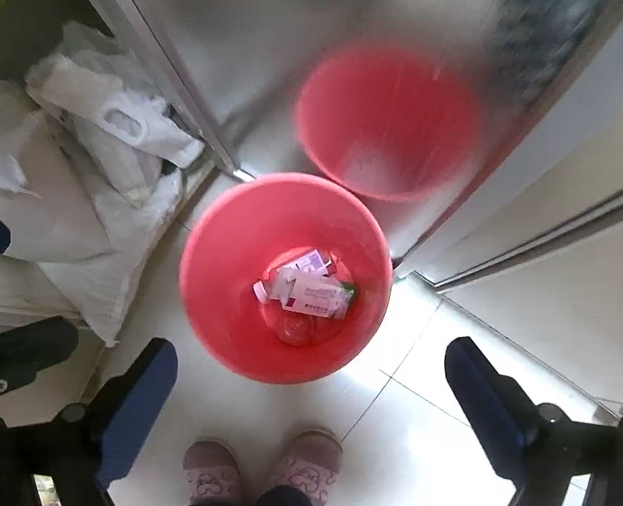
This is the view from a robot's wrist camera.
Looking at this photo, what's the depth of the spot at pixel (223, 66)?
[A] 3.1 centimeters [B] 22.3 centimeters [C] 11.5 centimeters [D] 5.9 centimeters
B
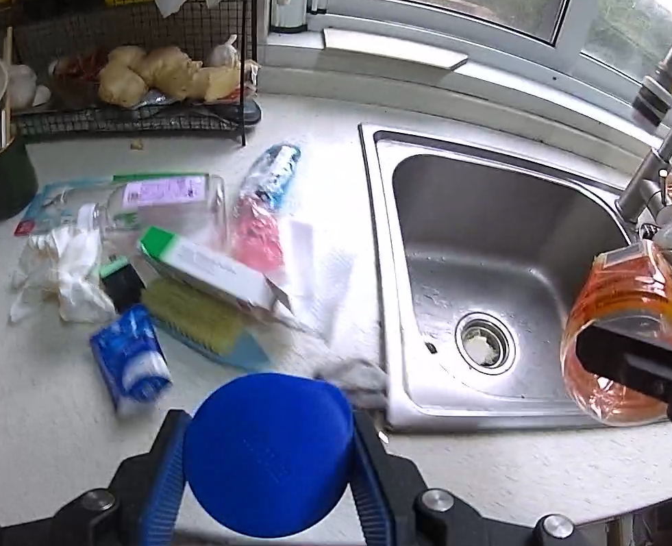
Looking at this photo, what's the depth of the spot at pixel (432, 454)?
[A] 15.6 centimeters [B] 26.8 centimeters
B
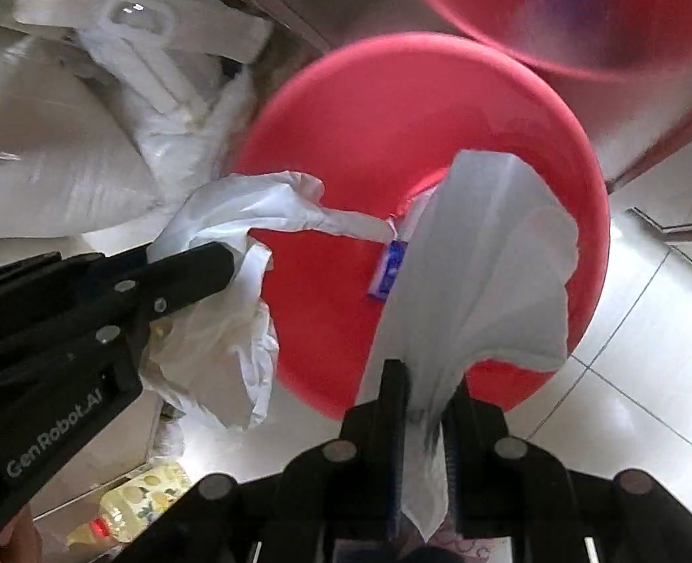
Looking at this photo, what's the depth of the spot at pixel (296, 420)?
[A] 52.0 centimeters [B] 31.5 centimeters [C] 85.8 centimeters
A
